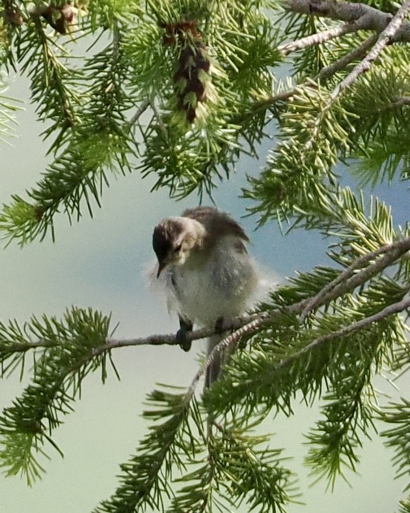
What's the depth to the conifer cone at x=189, y=68 in cm?
Answer: 70.7 cm
how long the conifer cone at x=189, y=68 in real life
Use cm.
Answer: 6.0 cm
